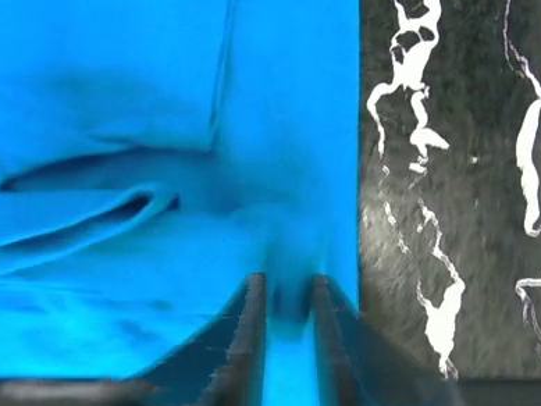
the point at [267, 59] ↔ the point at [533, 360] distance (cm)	15
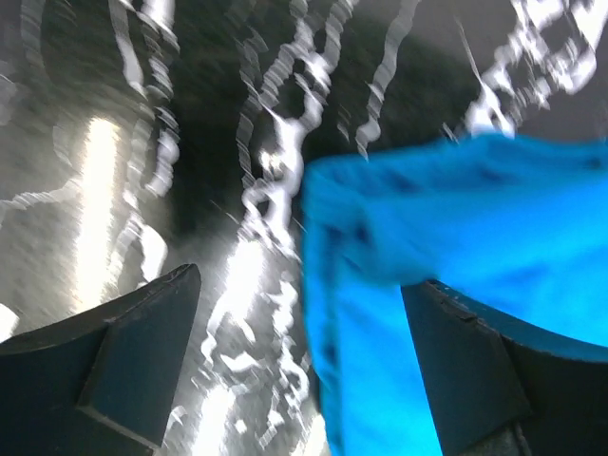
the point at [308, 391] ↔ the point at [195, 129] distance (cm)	16
